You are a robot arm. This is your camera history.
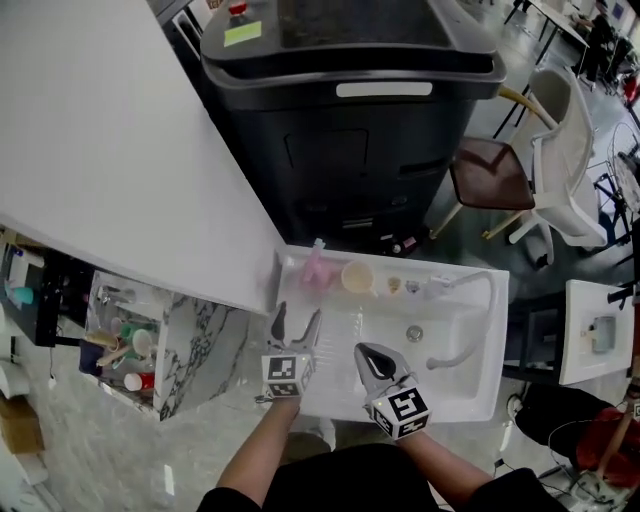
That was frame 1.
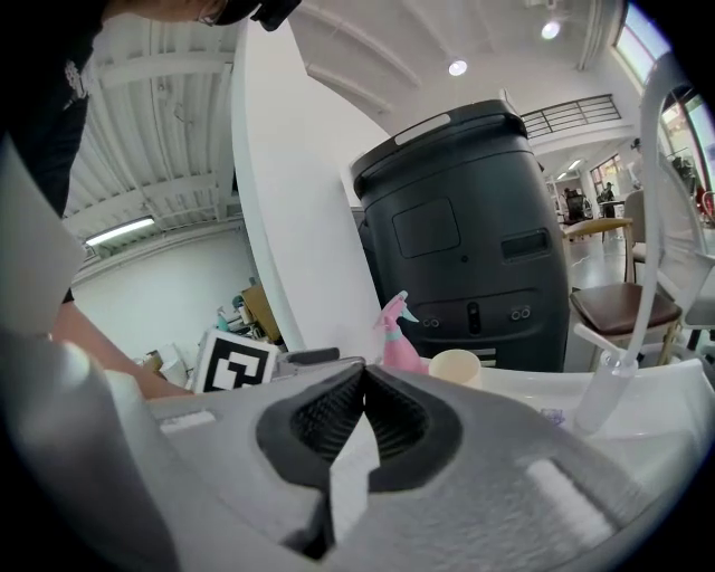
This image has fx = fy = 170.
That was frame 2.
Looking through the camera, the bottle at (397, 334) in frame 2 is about 11.8 in away.
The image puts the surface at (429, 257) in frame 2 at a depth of 16.0 in.
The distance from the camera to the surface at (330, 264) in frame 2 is 15.4 in.
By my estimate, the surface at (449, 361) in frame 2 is 10.1 in from the camera.
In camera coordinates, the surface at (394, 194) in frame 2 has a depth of 16.3 in.
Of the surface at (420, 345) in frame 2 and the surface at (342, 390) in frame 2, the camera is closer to the surface at (342, 390) in frame 2.
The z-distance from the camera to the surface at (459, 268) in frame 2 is 14.7 in.
